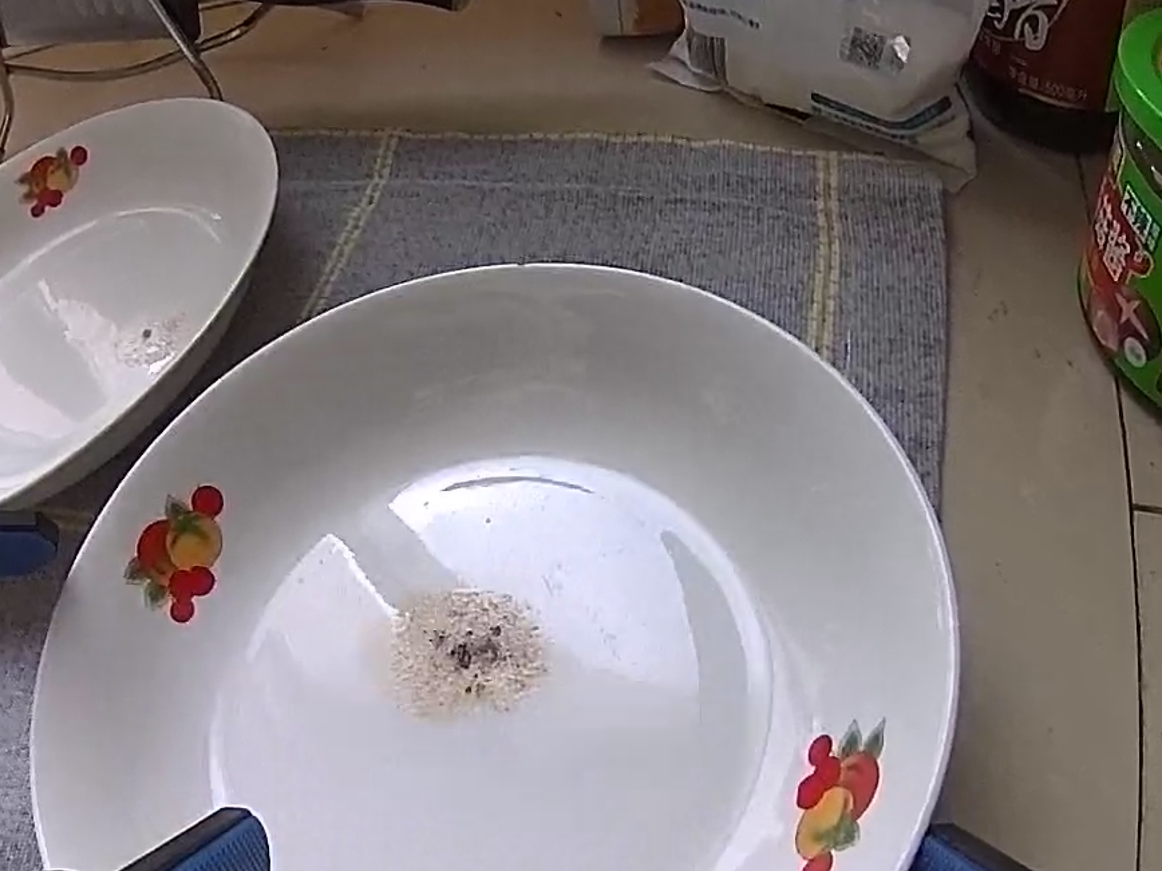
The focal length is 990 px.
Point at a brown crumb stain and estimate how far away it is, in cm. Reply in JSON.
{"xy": [494, 668], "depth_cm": 20.5}
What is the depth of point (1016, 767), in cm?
18.7
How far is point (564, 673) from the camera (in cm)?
20.1
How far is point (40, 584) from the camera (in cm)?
24.7
